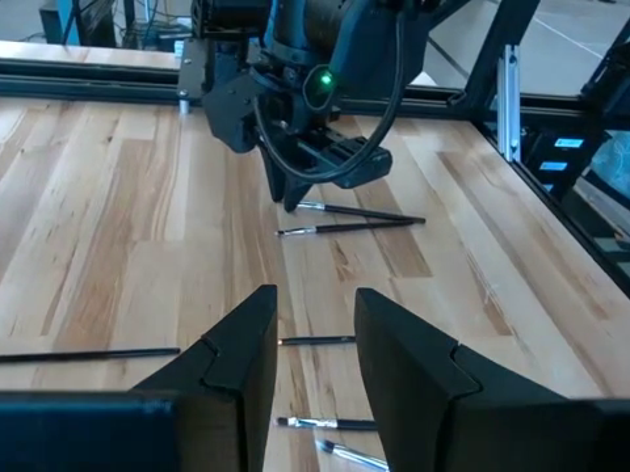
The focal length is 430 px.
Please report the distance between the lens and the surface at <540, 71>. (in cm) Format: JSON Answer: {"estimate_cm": 334.5}
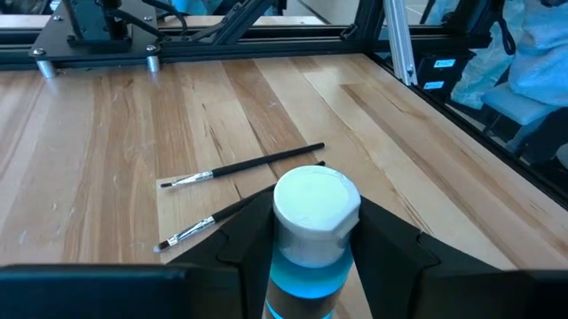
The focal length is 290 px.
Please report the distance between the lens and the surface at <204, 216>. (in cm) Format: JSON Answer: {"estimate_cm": 19.7}
